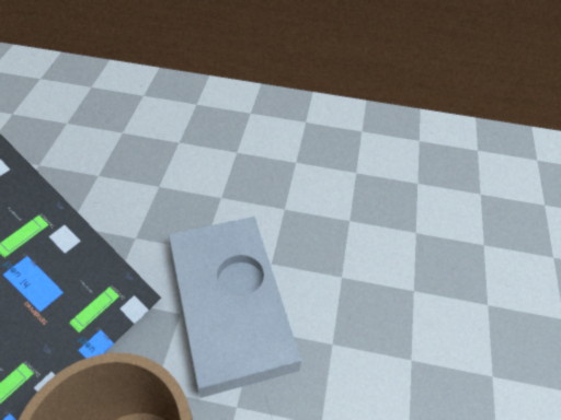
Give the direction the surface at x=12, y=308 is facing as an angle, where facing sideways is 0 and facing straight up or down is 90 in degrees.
64
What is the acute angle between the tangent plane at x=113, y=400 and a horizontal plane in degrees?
85
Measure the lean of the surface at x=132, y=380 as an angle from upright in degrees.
2
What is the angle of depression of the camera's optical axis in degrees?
52
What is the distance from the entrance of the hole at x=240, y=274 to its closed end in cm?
0.9
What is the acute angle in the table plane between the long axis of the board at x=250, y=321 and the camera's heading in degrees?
19
